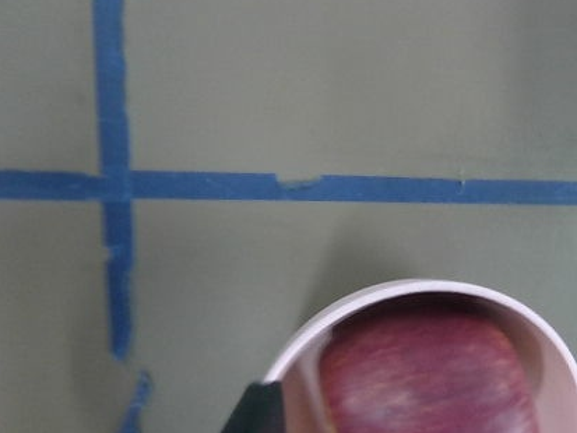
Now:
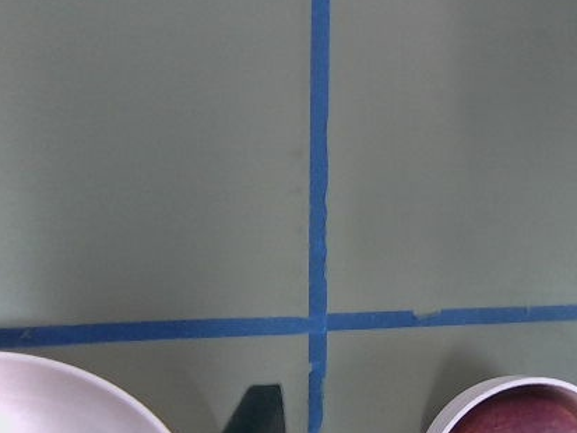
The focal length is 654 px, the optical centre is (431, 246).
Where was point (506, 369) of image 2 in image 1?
[424, 269]
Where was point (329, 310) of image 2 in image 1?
[133, 166]
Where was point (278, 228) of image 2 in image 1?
[40, 25]
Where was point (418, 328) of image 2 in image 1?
[284, 202]
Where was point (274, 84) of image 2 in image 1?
out of view
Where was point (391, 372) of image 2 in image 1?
[241, 266]
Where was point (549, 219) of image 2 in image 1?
[501, 43]
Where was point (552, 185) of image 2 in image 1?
out of view
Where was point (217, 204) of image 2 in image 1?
out of view
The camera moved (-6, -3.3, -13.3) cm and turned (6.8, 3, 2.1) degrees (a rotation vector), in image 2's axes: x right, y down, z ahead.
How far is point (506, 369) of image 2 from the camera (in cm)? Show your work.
Match in image 1: (424, 269)
Lens distortion: small
Corrected for the turn = (424, 269) rotated by (-6.8, -3, -2.1) degrees = (392, 348)
Shift in x = 392 − 506 = -114 px
Pixels from centre = 392 − 431 = -39 px
Depth = (focal length × move right − pixels from centre × move ahead) ÷ shift = (654 × (-6) − (-39) × (-13.3)) ÷ (-114) = (-3924 − 518.7) ÷ (-114) = -4442.7 ÷ (-114) = 39.0 cm
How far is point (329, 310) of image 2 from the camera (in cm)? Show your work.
Match in image 1: (133, 166)
Lens distortion: small
Corrected for the turn = (133, 166) rotated by (-6.8, -3, -2.1) degrees = (91, 255)
Shift in x = 91 − 329 = -238 px
Pixels from centre = 91 − 431 = -340 px
Depth = (focal length × move right − pixels from centre × move ahead) ÷ shift = (654 × (-6) − (-340) × (-13.3)) ÷ (-238) = (-3924 − 4522) ÷ (-238) = -8446 ÷ (-238) = 35.5 cm
